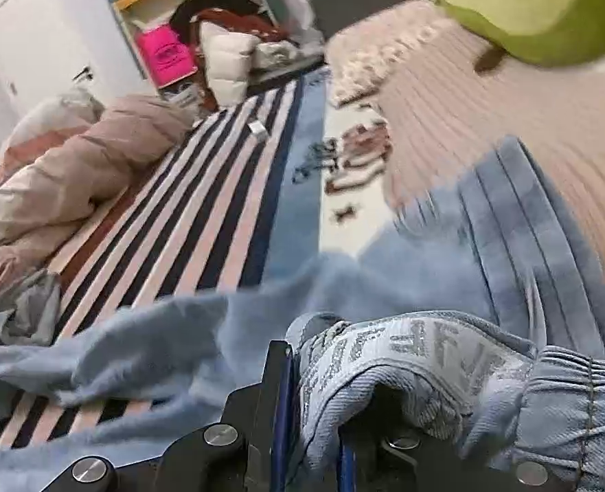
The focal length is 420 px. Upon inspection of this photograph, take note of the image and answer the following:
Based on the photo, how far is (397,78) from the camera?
638 mm

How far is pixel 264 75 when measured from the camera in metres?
1.96

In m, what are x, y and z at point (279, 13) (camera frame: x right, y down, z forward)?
(-0.159, -1.627, 2.648)

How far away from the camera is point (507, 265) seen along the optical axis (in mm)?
215

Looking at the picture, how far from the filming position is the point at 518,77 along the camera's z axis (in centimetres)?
44.0

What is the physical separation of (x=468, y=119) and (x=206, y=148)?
786 mm

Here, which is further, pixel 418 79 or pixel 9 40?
pixel 9 40

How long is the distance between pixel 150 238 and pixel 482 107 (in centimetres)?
57.2

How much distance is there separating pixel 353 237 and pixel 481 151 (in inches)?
6.87

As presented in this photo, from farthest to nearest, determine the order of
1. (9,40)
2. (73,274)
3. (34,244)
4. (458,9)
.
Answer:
(9,40) > (34,244) > (73,274) > (458,9)

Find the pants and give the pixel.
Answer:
(424, 363)

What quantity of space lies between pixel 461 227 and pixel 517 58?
38.4cm

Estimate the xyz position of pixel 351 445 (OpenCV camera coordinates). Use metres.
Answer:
(0.010, 0.039, 0.077)

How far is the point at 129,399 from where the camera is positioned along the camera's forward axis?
0.38 metres

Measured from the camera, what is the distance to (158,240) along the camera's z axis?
698 mm

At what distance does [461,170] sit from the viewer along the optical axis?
343 millimetres

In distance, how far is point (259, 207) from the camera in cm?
63.7

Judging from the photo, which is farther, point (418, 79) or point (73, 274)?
point (73, 274)
